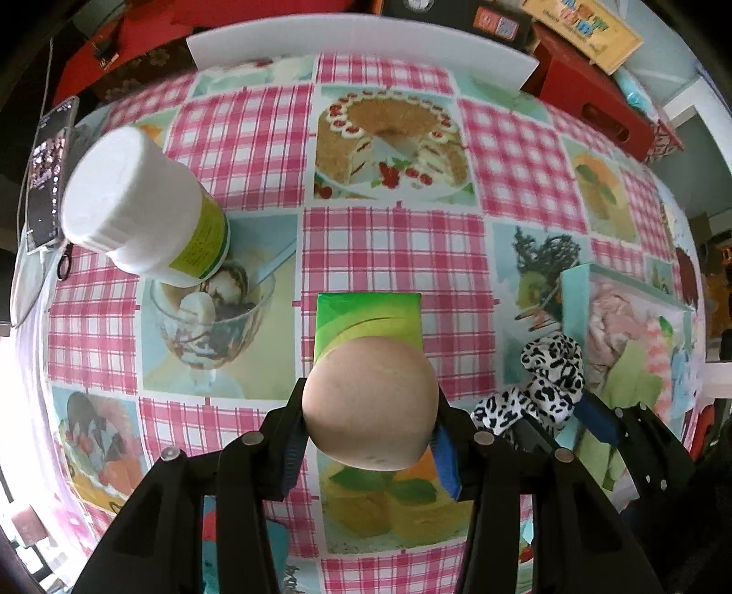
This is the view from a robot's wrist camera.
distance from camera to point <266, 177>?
0.164 metres.
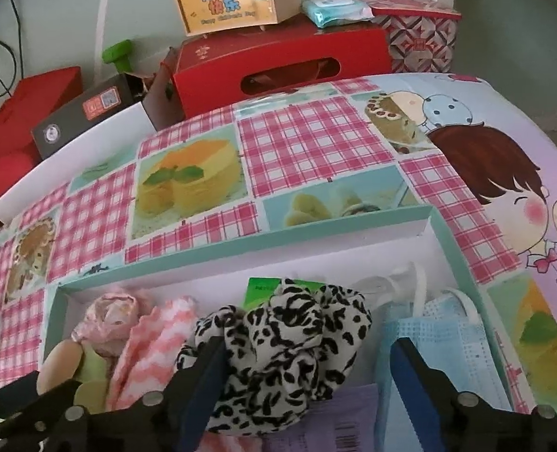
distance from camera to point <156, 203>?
0.254 metres.
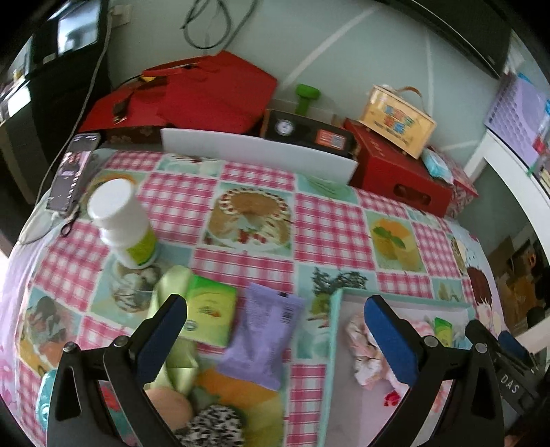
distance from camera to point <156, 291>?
0.198 metres.
